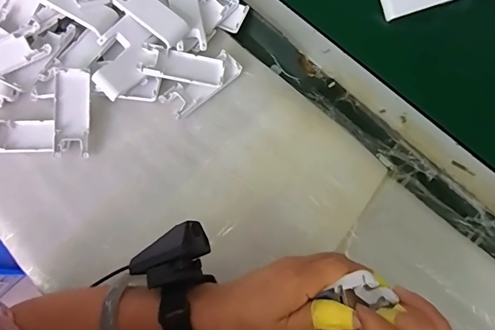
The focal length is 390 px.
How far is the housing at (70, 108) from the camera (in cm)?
45.5
